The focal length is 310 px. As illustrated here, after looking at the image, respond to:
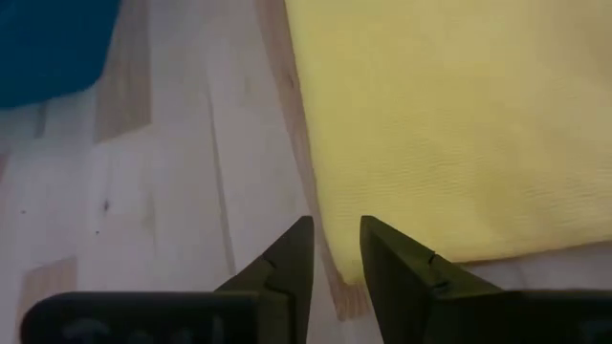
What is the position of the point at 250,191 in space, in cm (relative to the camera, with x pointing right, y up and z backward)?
(-3.1, -1.0, -17.3)

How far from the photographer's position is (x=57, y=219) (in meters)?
0.197

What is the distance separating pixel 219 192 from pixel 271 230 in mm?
40

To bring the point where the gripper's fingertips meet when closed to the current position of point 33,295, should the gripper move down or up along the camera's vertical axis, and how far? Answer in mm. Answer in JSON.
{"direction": "down", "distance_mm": 53}

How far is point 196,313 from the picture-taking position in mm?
35

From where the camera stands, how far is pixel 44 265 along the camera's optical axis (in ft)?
0.608

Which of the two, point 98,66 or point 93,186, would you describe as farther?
point 98,66

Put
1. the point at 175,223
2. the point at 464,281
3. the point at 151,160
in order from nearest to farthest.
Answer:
the point at 464,281, the point at 175,223, the point at 151,160

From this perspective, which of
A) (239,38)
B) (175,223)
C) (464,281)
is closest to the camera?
(464,281)

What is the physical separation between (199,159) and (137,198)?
4.5cm

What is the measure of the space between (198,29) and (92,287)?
7.48 inches

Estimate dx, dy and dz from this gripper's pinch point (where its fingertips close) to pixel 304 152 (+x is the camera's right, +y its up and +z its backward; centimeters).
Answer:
(-1.2, 3.0, -6.6)

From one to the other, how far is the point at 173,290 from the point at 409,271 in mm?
138

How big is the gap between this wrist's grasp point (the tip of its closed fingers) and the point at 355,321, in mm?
55

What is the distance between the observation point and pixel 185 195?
0.182 meters

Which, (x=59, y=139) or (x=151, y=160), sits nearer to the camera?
(x=151, y=160)

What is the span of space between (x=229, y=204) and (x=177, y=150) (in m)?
0.056

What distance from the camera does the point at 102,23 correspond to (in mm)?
232

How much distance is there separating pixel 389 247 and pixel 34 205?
239 mm

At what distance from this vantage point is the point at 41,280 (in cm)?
18.2

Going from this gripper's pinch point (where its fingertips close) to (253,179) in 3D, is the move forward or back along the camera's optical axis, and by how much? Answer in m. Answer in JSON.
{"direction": "forward", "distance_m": 0.066}

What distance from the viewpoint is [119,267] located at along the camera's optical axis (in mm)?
173

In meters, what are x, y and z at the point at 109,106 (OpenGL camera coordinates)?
(-0.145, 0.049, -0.226)

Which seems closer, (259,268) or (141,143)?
(259,268)

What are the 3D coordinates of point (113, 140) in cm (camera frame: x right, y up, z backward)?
(-13.3, 2.3, -21.2)

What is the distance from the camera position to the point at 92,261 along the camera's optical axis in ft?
0.586

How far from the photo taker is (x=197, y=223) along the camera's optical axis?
0.173m
